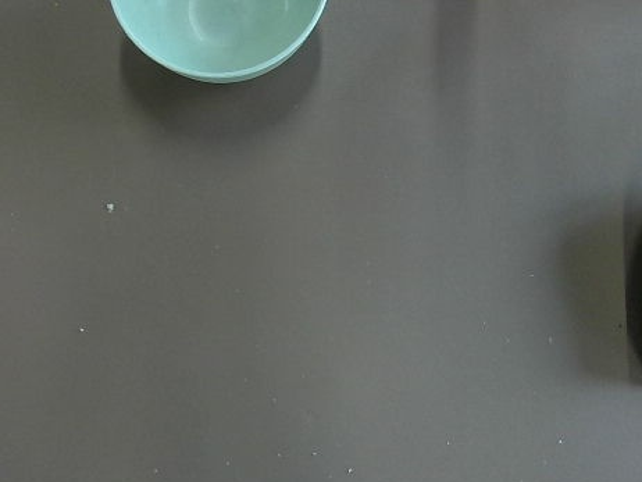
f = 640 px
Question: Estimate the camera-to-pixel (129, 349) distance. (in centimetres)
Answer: 41.4

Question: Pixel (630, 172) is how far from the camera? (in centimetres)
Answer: 43.1

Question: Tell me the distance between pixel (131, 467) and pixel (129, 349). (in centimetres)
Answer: 7.5

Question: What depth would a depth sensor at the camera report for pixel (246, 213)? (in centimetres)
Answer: 42.3

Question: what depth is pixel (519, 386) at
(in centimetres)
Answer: 41.8

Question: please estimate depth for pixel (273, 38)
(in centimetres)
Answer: 41.6

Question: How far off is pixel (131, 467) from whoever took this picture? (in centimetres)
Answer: 40.8

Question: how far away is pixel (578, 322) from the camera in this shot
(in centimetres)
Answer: 42.2

